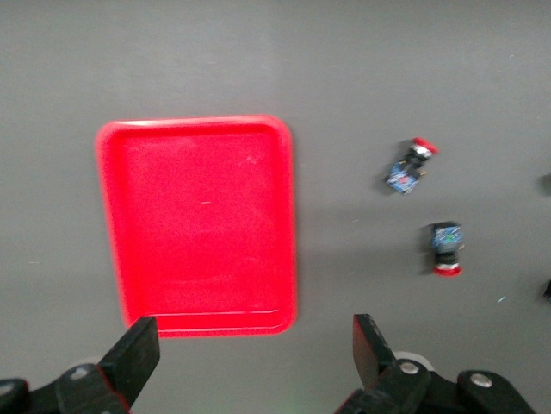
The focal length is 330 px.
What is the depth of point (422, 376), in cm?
10.1
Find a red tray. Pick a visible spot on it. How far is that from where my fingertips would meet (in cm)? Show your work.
Where the fingertips would meet: pixel (257, 337), depth: about 16.4 cm
Red tray: pixel (198, 189), depth: about 49.7 cm
Forward = object depth - fingertip depth = 49.7 - 16.4 = 33.3 cm
Right of the fingertips: about -10.8 cm
Down from the fingertips: about -9.4 cm
Total distance = sqrt(forward^2 + right^2 + down^2) = sqrt(33.3^2 + (-10.8)^2 + (-9.4)^2) = 36.2 cm
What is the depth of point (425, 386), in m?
0.097
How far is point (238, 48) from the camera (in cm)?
45.4
